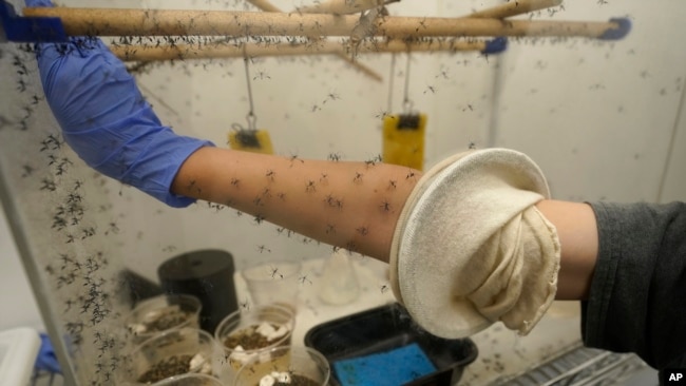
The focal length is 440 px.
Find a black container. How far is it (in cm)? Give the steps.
Pixel: (203, 283)
Edges: (175, 256), (233, 311)
Apparent span = sqrt((233 - 175)^2 + (311 - 256)^2) = 80 px
Physical span ≈ 10.2 cm
Depth = focal length * physical span / apparent span = 440 * 10.2 / 80 = 56.1 cm
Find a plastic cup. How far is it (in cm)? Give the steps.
Pixel: (252, 334)
Edges: (224, 352), (291, 311)
Apparent span = sqrt((291 - 224)^2 + (352 - 311)^2) = 79 px
Physical span ≈ 10.1 cm
Depth = focal length * physical span / apparent span = 440 * 10.1 / 79 = 56.3 cm
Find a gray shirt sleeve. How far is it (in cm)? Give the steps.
Pixel: (639, 283)
Edges: (641, 205), (641, 356)
Apparent span = 356 - 205 = 151 px
Physical span ≈ 13.7 cm
Depth = focal length * physical span / apparent span = 440 * 13.7 / 151 = 39.9 cm
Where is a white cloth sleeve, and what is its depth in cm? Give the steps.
Pixel: (476, 246)
Edges: (453, 336), (499, 149)
Apparent span = sqrt((499 - 453)^2 + (336 - 149)^2) = 193 px
Physical span ≈ 16.7 cm
Depth = focal length * physical span / apparent span = 440 * 16.7 / 193 = 38.1 cm
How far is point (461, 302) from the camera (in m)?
0.43
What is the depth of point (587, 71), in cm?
63.8
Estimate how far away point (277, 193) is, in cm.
39.7
